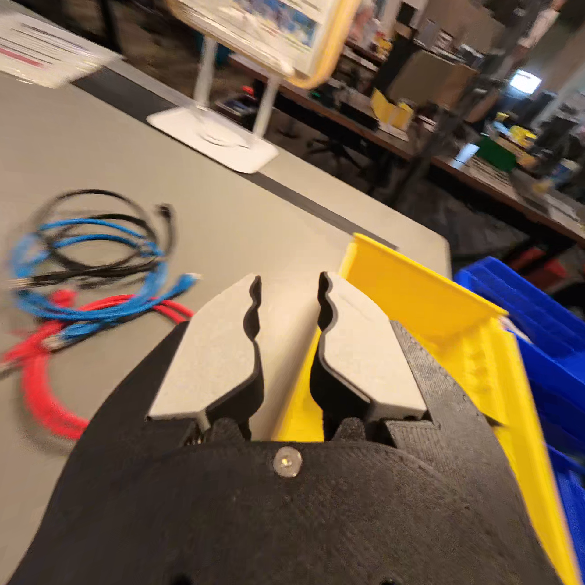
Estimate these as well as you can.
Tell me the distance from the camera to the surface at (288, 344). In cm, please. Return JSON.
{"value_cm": 31.1}

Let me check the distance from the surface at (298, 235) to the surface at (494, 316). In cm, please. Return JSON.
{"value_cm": 30.8}

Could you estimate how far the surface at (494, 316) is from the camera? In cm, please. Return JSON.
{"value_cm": 31.7}

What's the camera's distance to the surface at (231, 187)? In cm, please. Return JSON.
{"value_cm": 45.6}

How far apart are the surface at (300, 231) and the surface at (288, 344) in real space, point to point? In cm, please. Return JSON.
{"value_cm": 22.5}

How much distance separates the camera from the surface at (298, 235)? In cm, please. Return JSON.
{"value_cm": 43.9}

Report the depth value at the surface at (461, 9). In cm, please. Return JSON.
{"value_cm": 430.9}

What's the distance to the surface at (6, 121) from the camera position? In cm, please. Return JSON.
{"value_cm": 37.2}

